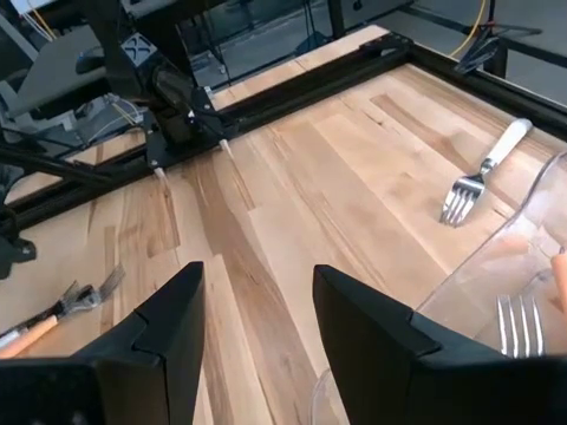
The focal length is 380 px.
Which direction, left or right, would you tug the white handle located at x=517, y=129 to get it farther from the middle of the image? Right.
Suppose another picture is butted against this photo's left edge. Is the white handle nearer that shared border than the opposite edge? No.
